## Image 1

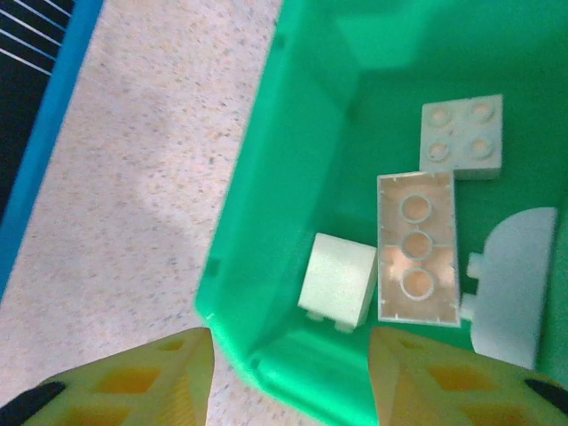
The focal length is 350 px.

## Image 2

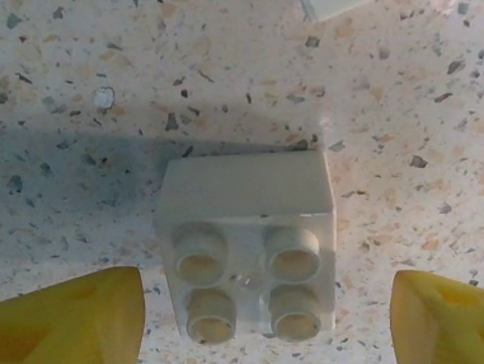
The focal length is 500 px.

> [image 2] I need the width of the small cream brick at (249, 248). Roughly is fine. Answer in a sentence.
Measured across, the small cream brick at (249, 248) comes to 0.03 metres.
